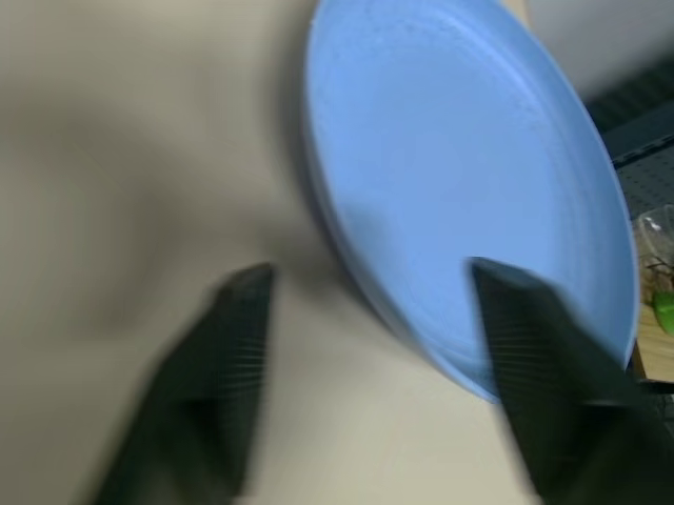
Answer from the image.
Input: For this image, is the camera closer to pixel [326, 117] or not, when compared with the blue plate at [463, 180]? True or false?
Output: true
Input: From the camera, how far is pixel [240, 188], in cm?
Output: 13.3 centimeters
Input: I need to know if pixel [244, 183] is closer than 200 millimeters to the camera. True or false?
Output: true
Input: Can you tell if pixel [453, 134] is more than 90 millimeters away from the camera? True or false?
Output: true
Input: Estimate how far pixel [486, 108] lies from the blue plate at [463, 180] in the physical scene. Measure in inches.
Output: 2.2 inches
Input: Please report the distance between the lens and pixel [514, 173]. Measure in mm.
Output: 219 millimeters
